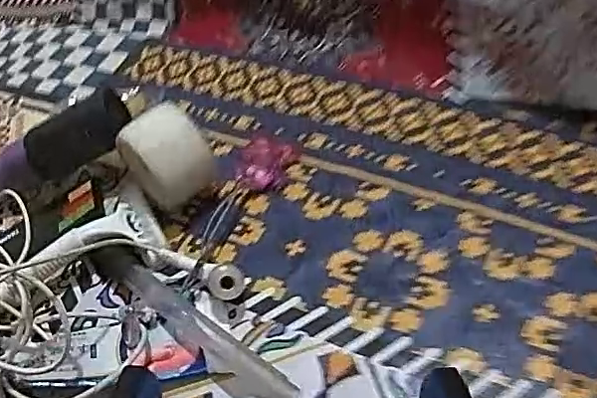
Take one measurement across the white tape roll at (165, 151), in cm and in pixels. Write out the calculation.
Physical size: about 3.7 cm
Edges: (138, 116), (195, 194)
Apparent size = sqrt((195 - 138)^2 + (194 - 116)^2) = 97 px
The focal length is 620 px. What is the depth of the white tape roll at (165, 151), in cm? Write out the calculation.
Distance from the camera = focal length * physical size / apparent size = 620 * 3.7 / 97 = 23.6 cm
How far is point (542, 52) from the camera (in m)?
0.276
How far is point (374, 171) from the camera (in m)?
0.237
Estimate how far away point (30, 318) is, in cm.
21.8
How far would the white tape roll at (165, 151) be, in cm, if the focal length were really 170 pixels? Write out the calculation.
Distance from the camera = focal length * physical size / apparent size = 170 * 3.7 / 97 = 6.5 cm
